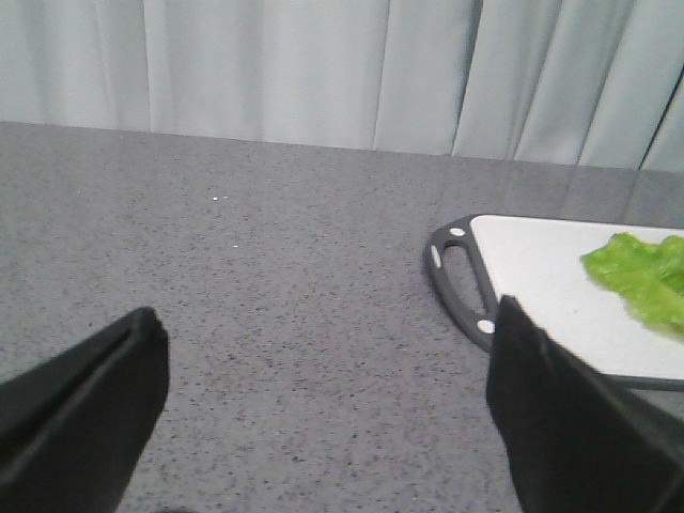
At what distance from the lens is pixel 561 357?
87 millimetres

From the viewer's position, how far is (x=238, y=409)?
0.347 m

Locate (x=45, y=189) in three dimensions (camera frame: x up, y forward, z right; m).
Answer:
(0.047, 0.577, -0.325)

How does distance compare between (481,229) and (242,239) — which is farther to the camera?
(481,229)

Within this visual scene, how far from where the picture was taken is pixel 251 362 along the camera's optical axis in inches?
15.08

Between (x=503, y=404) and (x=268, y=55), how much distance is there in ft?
2.162

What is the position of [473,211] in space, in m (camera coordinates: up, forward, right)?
(0.026, 0.617, 0.154)

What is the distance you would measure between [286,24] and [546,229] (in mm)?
406

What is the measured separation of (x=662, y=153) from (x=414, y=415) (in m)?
0.625

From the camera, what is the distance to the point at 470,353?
41.1 centimetres

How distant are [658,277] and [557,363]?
47.1 cm

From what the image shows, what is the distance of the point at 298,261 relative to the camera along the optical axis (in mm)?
499

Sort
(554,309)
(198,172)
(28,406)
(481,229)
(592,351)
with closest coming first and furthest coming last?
(28,406)
(592,351)
(554,309)
(481,229)
(198,172)

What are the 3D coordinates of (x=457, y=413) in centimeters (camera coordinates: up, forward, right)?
(-12.3, 36.1, 7.9)

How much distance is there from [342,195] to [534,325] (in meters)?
0.534

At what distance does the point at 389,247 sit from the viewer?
53.2cm

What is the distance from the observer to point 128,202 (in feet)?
1.859

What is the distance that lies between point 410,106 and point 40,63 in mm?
495

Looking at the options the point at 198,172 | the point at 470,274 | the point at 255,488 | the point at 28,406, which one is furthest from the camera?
the point at 198,172

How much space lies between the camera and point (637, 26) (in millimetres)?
668

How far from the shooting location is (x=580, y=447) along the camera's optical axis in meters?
0.080

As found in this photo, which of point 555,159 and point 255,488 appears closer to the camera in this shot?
point 255,488

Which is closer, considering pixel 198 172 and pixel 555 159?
pixel 198 172
